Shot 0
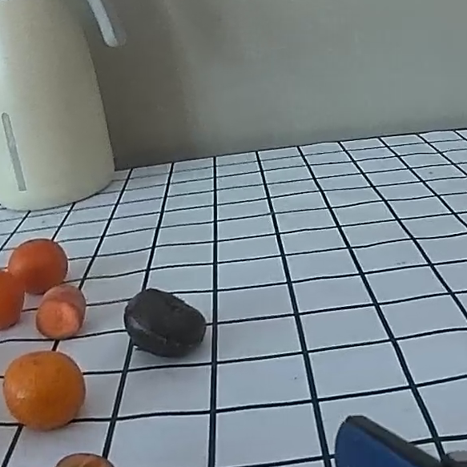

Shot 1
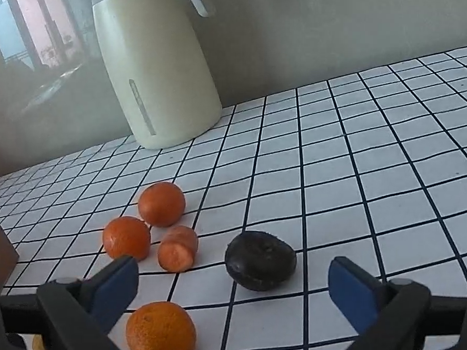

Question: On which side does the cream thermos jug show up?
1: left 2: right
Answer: 1: left

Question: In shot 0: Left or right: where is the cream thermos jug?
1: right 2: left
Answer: 2: left

